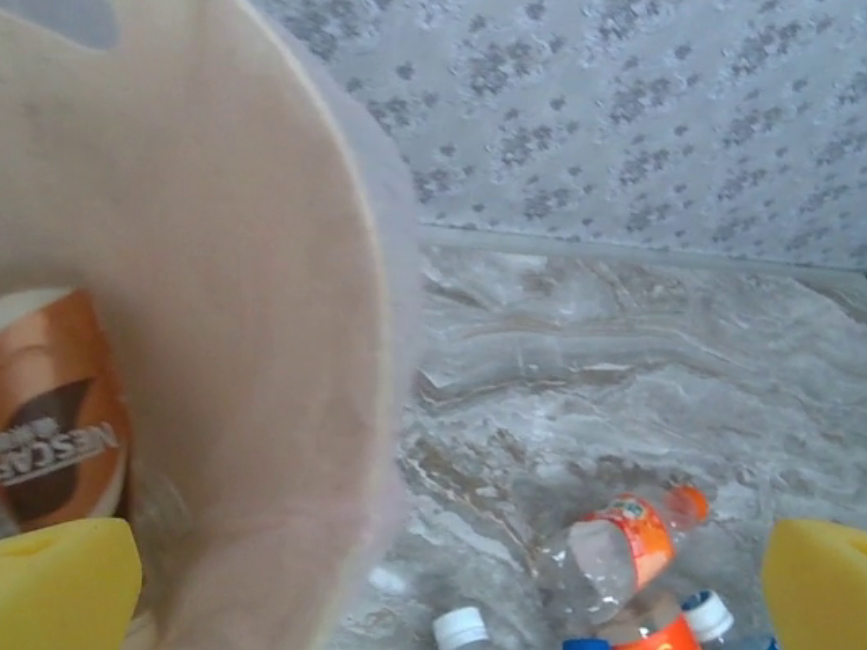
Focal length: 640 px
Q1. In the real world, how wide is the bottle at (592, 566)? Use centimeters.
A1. The bottle at (592, 566): about 5.7 cm.

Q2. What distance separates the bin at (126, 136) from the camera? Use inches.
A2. Looks like 8.6 in.

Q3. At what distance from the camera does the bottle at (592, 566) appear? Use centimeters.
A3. 40.3 cm.

